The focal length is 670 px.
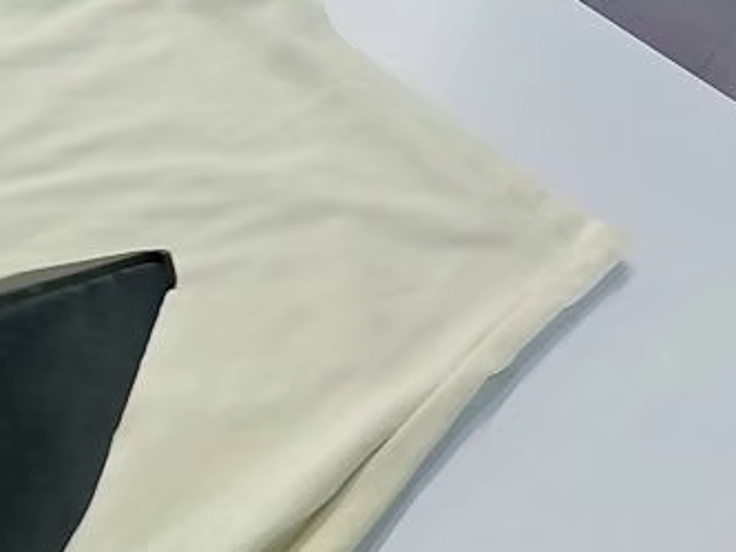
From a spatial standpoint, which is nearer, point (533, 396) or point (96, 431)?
point (96, 431)

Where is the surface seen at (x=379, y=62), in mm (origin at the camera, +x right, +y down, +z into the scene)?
(5, -107, 333)

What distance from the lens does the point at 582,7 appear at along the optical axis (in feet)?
1.453

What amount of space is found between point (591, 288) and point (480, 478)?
10.2 cm

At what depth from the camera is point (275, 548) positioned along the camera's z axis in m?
0.177

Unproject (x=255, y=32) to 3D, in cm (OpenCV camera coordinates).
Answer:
(-5.2, -11.4, 32.1)

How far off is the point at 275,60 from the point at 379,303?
0.140 meters

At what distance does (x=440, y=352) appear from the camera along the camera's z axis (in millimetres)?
227

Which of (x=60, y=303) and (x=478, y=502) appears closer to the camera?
(x=60, y=303)

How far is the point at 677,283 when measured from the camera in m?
0.279

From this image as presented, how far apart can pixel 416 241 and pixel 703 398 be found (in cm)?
12.6

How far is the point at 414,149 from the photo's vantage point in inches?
11.61

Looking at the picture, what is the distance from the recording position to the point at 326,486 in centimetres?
18.9

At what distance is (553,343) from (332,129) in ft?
0.428

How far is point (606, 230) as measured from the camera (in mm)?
291

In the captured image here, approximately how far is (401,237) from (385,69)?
114 millimetres

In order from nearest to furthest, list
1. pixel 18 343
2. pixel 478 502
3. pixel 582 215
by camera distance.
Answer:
pixel 18 343
pixel 478 502
pixel 582 215

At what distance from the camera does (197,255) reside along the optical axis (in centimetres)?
23.1

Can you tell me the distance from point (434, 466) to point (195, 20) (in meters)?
0.229

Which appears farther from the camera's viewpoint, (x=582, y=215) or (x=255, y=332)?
(x=582, y=215)

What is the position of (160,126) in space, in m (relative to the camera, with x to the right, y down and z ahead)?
(-0.076, -0.056, 0.267)

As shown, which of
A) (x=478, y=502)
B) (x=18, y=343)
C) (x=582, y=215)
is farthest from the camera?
(x=582, y=215)

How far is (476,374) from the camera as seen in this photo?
22.3 cm
